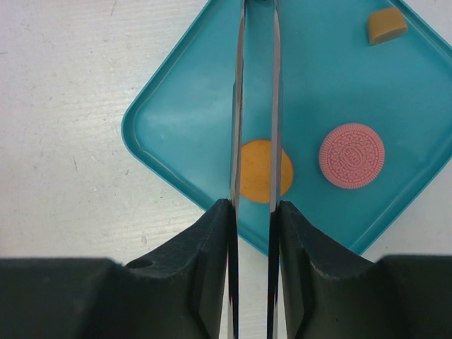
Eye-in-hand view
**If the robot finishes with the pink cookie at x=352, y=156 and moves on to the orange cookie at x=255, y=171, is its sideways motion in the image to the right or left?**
left

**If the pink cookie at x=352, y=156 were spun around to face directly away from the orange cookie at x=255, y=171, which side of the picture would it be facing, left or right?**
right

